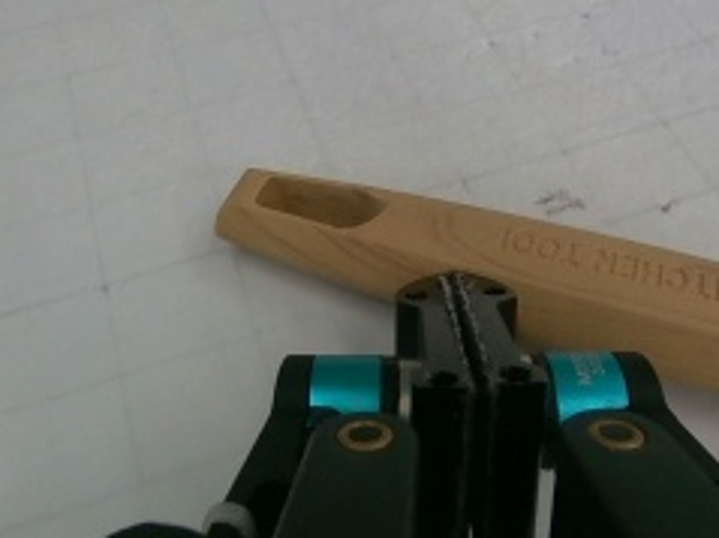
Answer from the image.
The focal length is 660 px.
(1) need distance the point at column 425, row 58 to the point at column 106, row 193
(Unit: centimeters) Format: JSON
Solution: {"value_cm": 7.6}
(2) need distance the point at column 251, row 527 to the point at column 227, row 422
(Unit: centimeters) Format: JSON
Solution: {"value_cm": 4.4}
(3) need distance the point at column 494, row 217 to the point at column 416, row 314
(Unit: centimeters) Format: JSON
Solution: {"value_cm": 2.3}
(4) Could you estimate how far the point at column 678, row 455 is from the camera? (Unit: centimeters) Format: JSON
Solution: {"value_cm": 6.1}
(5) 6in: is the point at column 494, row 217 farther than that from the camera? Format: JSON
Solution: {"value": false}
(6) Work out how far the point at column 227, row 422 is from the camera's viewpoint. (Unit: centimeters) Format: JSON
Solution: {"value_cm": 10.8}
